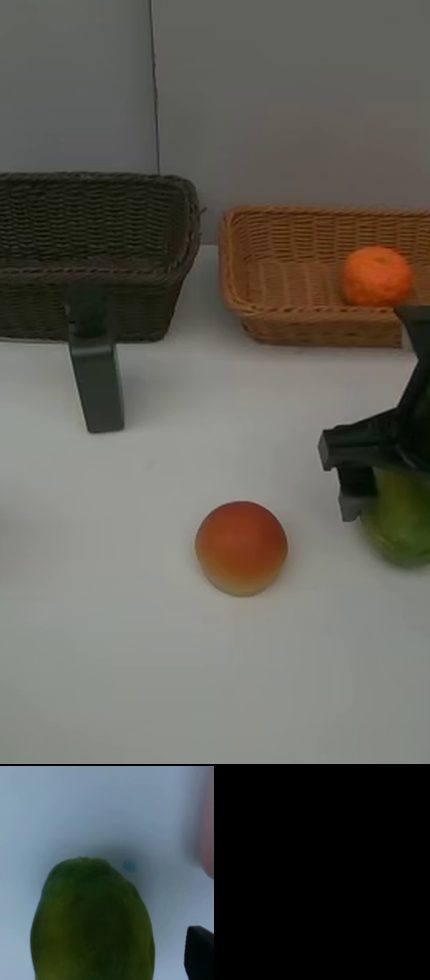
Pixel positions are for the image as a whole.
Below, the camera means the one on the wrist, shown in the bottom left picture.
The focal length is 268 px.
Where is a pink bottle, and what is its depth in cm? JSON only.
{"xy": [211, 833], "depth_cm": 15.0}
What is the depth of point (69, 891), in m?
0.12
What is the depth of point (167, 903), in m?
0.17
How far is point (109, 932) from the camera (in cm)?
11.2
